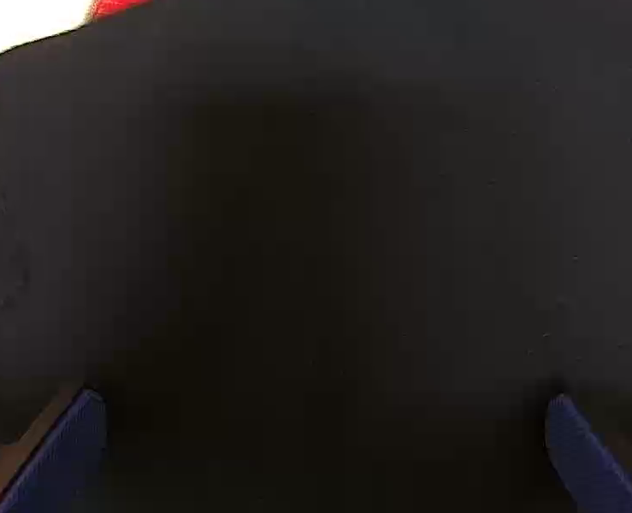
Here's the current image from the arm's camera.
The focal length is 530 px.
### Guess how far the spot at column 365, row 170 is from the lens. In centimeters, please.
12.5

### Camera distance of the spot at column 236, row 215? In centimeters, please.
12.4

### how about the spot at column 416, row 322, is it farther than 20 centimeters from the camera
no

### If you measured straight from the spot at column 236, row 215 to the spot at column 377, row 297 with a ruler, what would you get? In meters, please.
0.038

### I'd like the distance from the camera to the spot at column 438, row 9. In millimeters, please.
131

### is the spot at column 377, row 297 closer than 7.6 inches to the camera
yes

